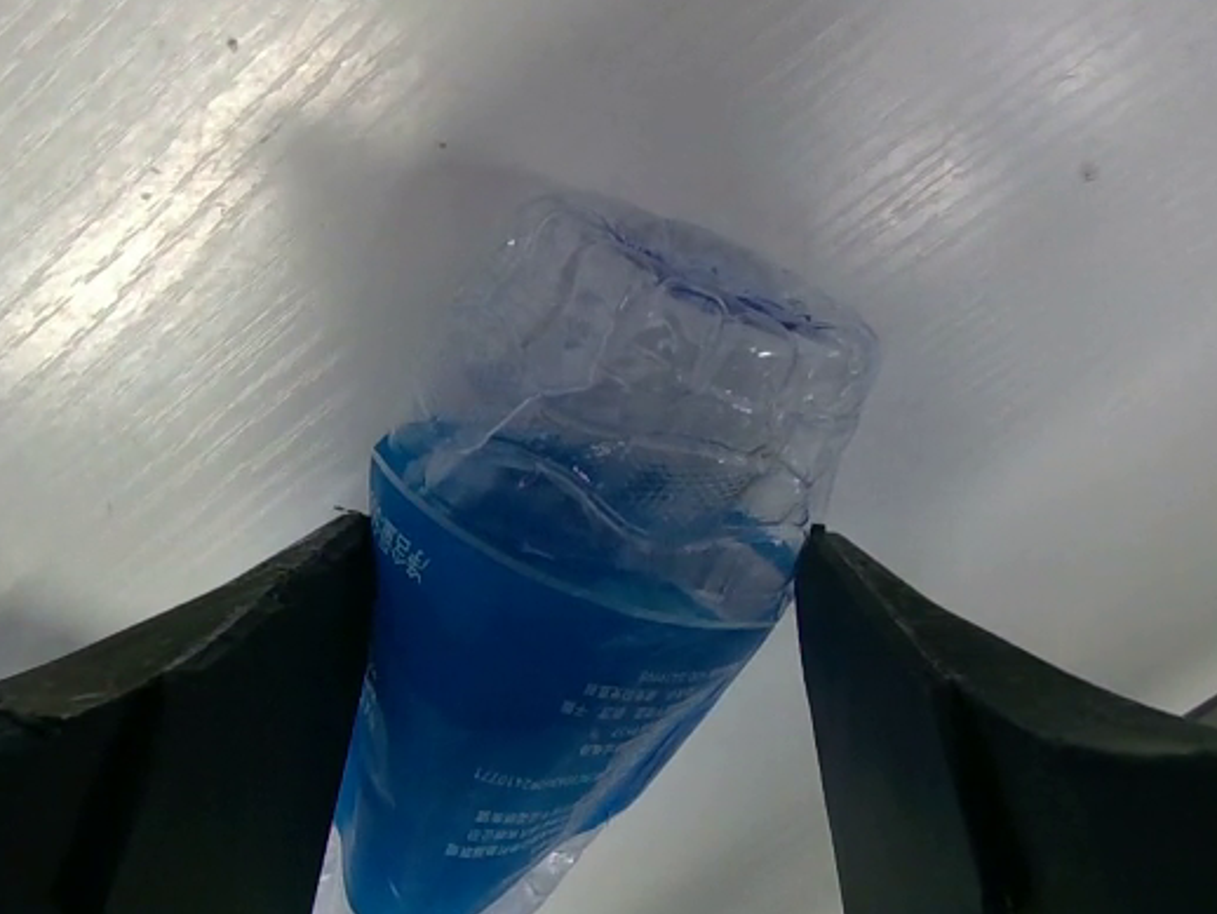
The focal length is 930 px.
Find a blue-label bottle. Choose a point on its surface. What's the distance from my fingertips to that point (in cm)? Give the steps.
Where the fingertips would meet: pixel (587, 546), depth ≈ 14.9 cm
Blue-label bottle: pixel (628, 435), depth ≈ 14.3 cm
Forward = object depth - fingertip depth = 14.3 - 14.9 = -0.6 cm
Right of the fingertips ≈ 0.7 cm
Down from the fingertips ≈ -1.8 cm
Straight-line distance = √(forward² + right² + down²) = √((-0.6)² + 0.7² + (-1.8)²) = 2.0 cm
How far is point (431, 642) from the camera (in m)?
0.13
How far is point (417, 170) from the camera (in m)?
0.14
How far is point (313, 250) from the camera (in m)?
0.15
